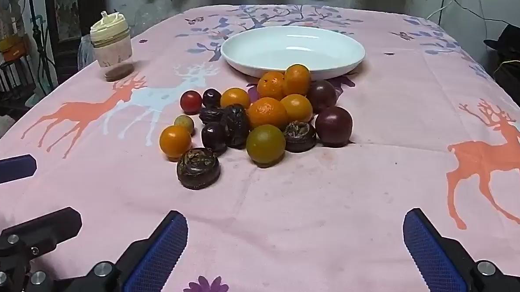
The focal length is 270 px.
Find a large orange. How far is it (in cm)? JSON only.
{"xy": [267, 110], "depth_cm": 27.9}
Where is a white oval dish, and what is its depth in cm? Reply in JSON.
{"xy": [257, 51], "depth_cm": 50.7}
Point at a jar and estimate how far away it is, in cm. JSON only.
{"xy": [111, 43], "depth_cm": 39.2}
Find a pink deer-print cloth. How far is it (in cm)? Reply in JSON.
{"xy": [296, 283], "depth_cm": 15.6}
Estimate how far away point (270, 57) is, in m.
0.484
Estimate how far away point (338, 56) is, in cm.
49.3
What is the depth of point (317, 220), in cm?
20.6
